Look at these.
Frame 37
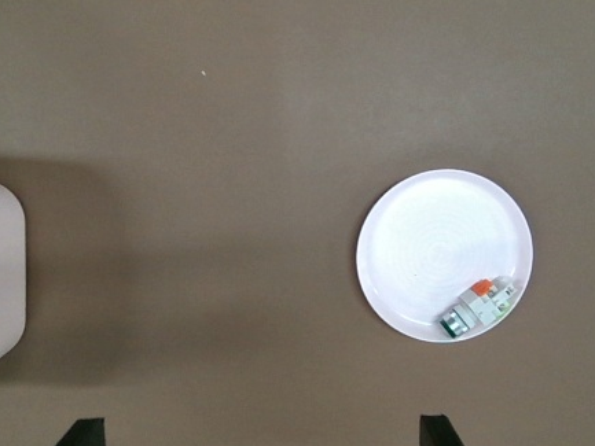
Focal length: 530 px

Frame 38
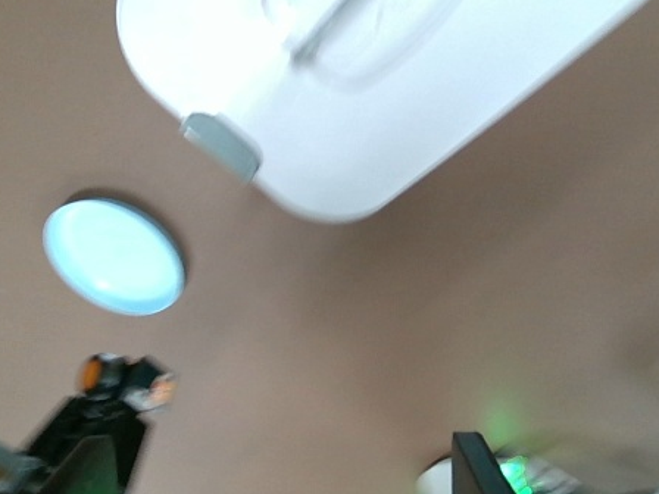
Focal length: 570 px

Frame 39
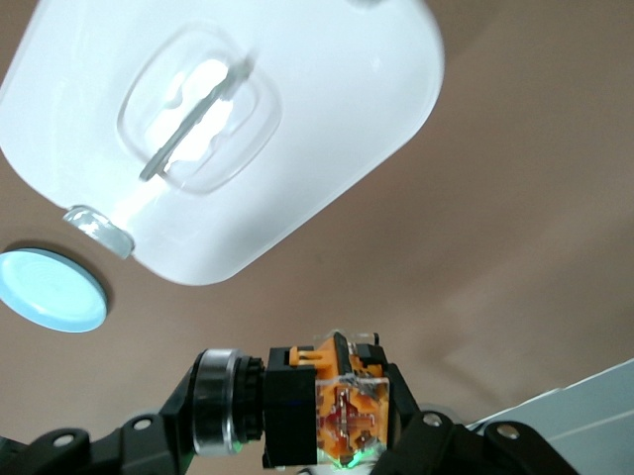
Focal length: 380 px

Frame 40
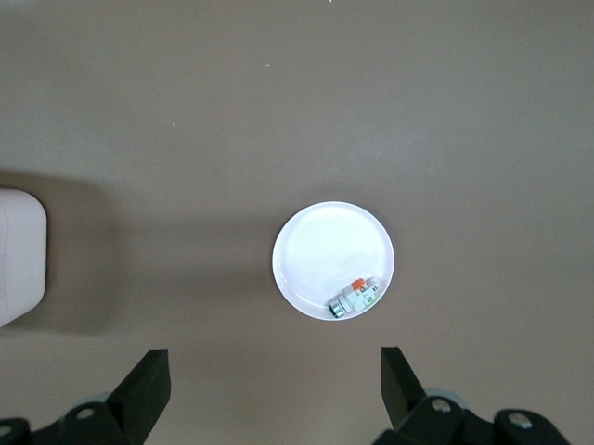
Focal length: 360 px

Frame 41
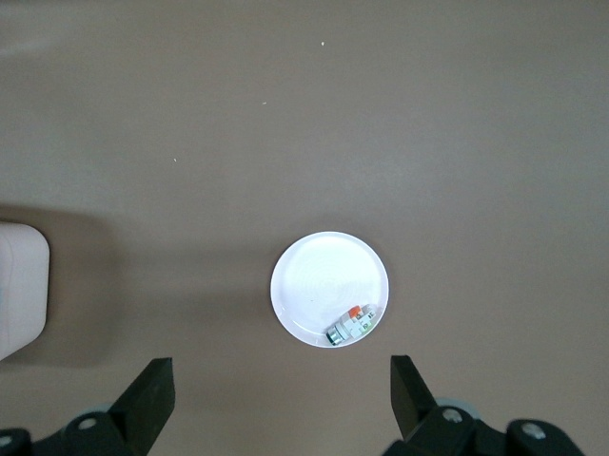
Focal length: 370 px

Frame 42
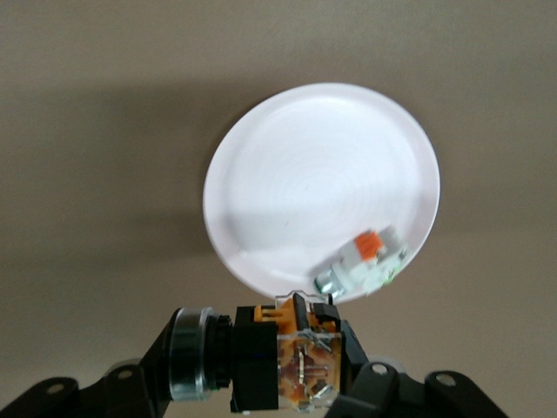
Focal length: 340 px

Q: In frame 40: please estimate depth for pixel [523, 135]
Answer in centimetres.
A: roughly 53.0 cm
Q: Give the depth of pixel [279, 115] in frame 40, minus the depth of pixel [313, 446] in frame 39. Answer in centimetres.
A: 41.5 cm
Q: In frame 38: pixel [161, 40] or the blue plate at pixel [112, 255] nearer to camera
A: pixel [161, 40]
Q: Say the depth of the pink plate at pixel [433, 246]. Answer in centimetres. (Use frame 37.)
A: roughly 56.9 cm
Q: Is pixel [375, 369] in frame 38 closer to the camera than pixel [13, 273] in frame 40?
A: no
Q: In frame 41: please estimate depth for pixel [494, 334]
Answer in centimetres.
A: roughly 59.0 cm
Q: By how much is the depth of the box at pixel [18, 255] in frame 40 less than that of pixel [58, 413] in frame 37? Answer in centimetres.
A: 10.8 cm
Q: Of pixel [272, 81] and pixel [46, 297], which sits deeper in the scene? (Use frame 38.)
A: pixel [46, 297]
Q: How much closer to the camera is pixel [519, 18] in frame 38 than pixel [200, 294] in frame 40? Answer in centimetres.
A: 24.2 cm
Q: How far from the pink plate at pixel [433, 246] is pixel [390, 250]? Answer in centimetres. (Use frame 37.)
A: roughly 4.6 cm
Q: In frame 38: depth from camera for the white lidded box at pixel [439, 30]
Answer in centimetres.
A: roughly 34.5 cm
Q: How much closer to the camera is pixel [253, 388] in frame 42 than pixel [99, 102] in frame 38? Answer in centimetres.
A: 48.3 cm
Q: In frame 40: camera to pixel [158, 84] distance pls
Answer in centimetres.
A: roughly 53.7 cm
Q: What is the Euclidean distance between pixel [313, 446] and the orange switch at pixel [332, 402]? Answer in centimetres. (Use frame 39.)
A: roughly 1.6 cm
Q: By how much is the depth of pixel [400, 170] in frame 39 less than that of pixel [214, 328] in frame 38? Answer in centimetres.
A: 32.8 cm
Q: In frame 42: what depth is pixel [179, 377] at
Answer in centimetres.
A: roughly 12.1 cm
